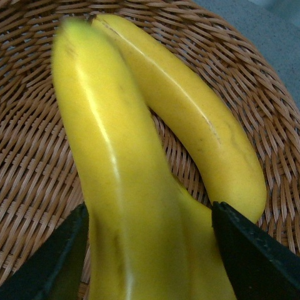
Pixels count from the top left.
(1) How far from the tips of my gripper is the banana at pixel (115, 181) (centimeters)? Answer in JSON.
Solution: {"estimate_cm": 1.5}
